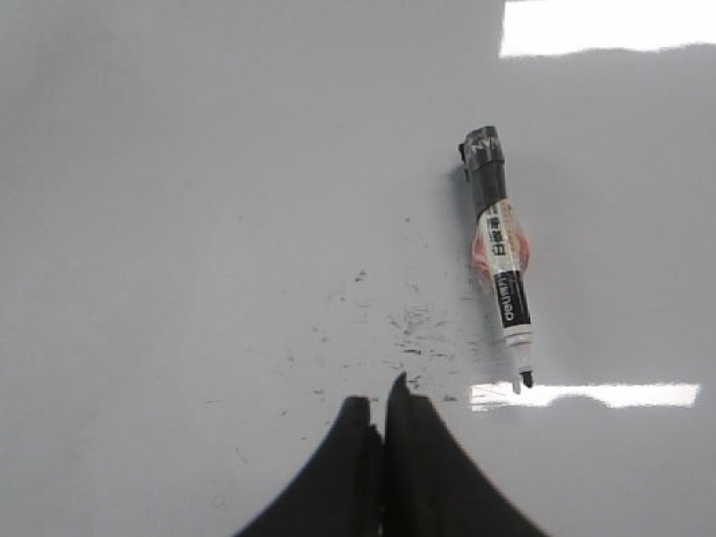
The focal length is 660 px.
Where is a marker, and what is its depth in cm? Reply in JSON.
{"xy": [501, 248], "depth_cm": 33.6}
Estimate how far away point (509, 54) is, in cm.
38.3
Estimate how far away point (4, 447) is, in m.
0.352
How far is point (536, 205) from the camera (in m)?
0.366
